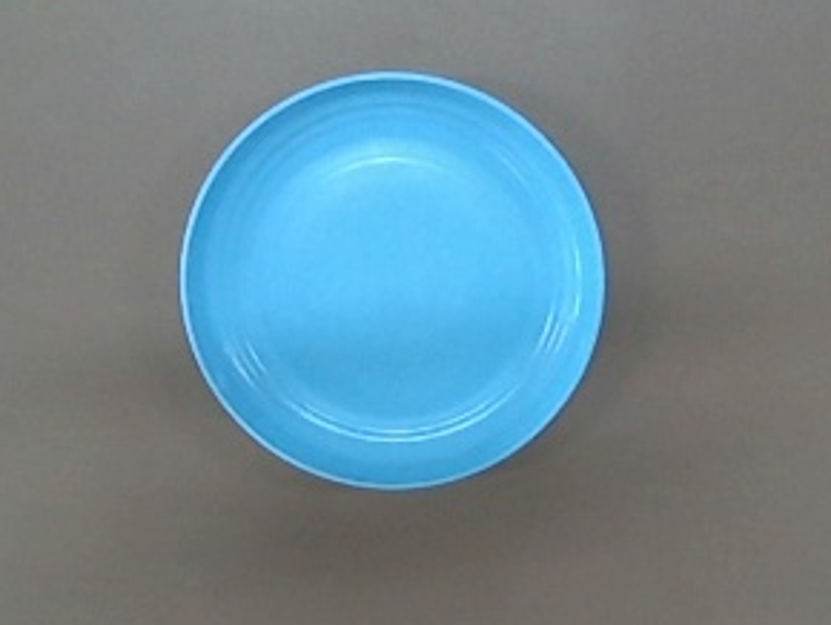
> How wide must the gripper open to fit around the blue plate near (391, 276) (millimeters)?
Looks like 197 millimeters.
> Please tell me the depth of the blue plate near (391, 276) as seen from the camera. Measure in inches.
About 21.1 inches from the camera.
